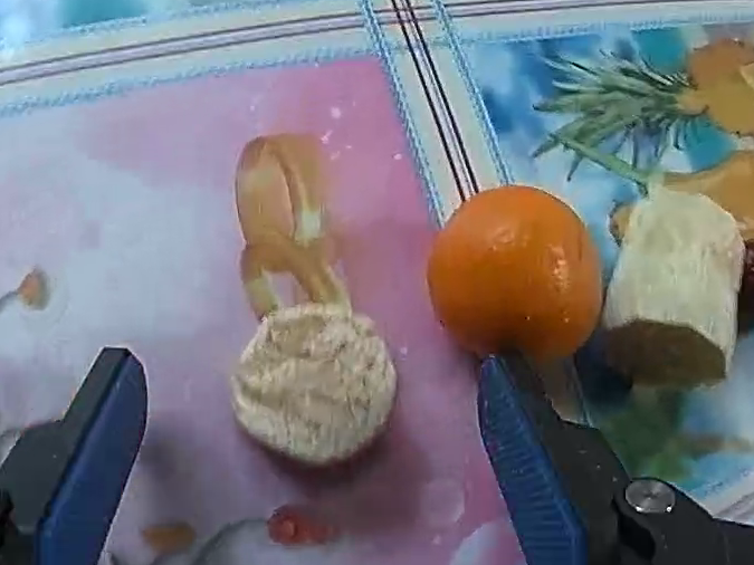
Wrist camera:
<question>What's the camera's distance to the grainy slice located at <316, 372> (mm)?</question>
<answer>About 115 mm.</answer>
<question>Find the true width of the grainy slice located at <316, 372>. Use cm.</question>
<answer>Looks like 2.8 cm.</answer>
